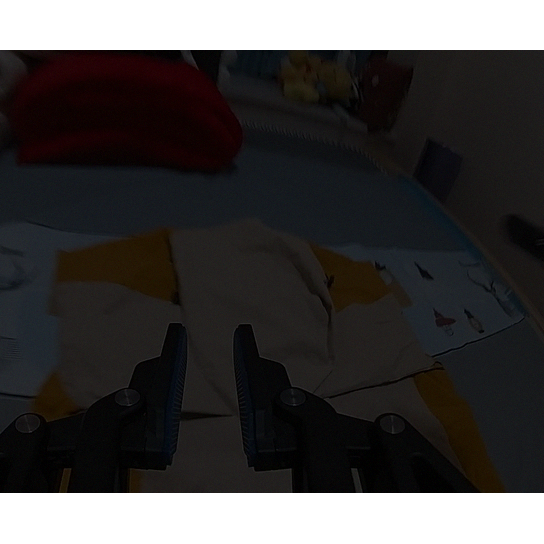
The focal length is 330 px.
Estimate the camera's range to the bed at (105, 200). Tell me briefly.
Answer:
Maybe 58.2 cm.
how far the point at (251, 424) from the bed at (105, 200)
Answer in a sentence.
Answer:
That's roughly 62.9 cm.
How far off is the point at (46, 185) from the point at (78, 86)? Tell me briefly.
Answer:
22.4 cm
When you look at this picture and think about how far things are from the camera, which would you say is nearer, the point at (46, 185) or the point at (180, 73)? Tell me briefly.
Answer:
The point at (46, 185), it seems.
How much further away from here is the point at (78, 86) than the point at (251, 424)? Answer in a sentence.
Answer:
The point at (78, 86) sits 43.9 cm further back.
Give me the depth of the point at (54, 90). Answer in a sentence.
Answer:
That's 49.0 cm.
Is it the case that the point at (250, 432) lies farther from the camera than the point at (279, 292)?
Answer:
No.
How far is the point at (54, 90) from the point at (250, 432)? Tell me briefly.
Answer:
Close to 72.7 cm.
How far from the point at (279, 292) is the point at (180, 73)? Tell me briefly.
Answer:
Just about 55.5 cm.
